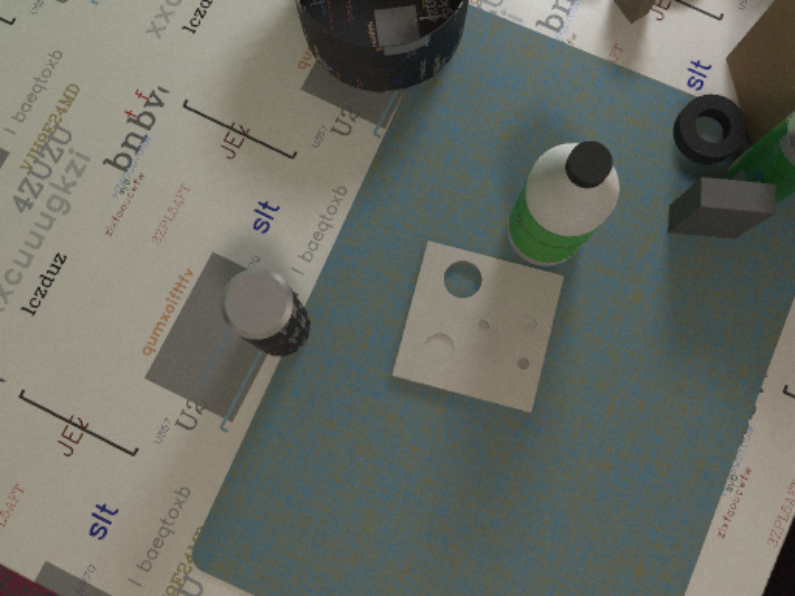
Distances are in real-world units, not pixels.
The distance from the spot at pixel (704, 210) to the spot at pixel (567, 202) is 0.15 m.
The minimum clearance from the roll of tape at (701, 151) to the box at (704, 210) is 0.04 m.
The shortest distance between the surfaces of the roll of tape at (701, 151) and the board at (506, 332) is 0.16 m.
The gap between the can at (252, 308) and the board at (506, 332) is 0.08 m.
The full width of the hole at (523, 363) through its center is 0.01 m.
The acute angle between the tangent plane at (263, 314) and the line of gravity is 90 degrees.
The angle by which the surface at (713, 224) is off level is 90 degrees.
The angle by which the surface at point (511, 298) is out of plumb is 90 degrees.
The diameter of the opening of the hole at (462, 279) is 0.03 m.
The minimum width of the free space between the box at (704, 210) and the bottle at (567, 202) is 0.08 m.
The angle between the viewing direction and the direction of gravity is 10 degrees.
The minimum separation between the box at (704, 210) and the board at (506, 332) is 0.10 m.
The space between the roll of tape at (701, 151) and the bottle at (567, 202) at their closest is 0.11 m.
